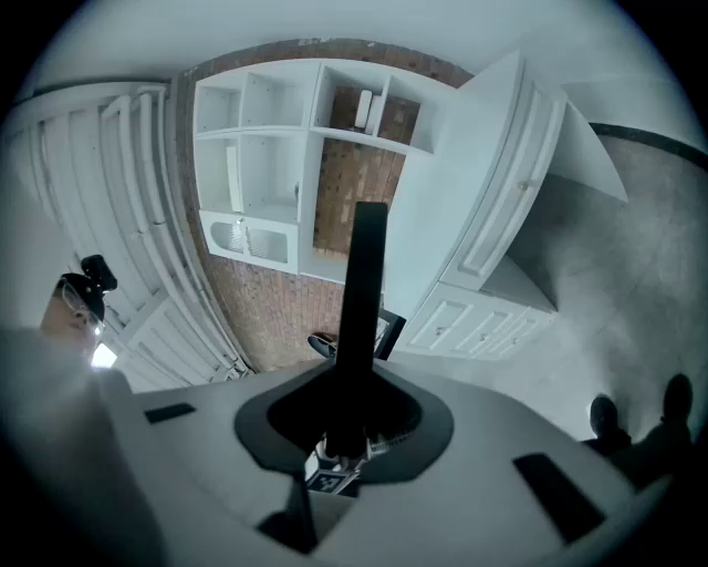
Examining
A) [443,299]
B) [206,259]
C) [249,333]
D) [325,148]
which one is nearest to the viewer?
[443,299]

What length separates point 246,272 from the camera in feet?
4.81

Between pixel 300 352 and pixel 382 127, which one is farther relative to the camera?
pixel 300 352

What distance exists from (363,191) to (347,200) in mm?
113

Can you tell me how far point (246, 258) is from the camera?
36.60 inches

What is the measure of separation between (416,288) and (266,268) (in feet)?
4.29

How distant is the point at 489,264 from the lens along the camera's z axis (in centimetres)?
38.5

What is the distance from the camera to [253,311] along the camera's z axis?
1.84 metres

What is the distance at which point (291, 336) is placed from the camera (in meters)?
2.04

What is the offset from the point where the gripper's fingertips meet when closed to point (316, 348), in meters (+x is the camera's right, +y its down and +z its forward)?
(-0.409, 0.760, 1.784)

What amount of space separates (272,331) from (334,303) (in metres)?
1.11

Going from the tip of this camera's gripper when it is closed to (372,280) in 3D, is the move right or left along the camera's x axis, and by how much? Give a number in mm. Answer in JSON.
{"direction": "right", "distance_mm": 18}

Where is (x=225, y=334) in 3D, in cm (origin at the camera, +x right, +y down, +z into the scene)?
(-184.3, 80.1, 203.5)

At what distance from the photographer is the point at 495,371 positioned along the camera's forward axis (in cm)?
76.2

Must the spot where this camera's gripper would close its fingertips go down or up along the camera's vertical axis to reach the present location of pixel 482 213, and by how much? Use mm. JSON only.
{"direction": "up", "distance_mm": 206}

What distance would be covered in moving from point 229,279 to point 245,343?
5.061 ft

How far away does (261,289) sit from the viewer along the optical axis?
5.167ft

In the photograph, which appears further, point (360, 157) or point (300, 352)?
point (300, 352)

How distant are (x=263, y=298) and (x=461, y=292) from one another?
5.740 feet

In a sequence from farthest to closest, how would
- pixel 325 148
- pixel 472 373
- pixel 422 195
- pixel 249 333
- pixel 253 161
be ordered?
pixel 249 333 > pixel 472 373 > pixel 325 148 > pixel 253 161 > pixel 422 195

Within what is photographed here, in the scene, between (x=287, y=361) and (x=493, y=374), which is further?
(x=287, y=361)

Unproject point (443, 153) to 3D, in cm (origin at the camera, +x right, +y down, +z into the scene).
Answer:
(31.7, -44.0, 45.9)

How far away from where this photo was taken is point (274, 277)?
1.45 meters

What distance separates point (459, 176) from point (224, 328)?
3.04 metres

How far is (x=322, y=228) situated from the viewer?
1.11 metres

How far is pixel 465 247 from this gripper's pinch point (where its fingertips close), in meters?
0.41

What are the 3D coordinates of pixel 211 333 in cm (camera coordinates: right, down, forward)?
(-190.1, 73.2, 182.9)
